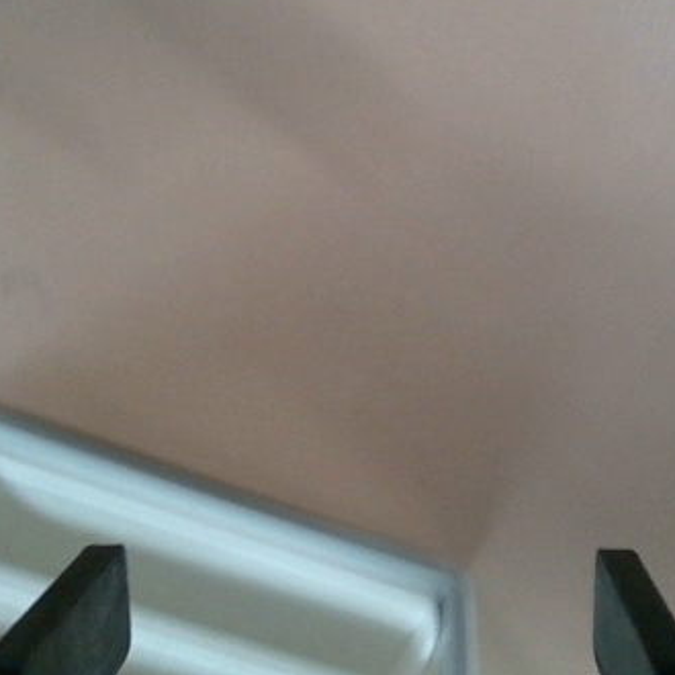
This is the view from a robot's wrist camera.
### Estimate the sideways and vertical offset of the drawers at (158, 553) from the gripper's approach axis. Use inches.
4.8 inches left, 3.7 inches down

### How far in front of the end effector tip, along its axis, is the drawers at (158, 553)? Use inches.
9.4 inches

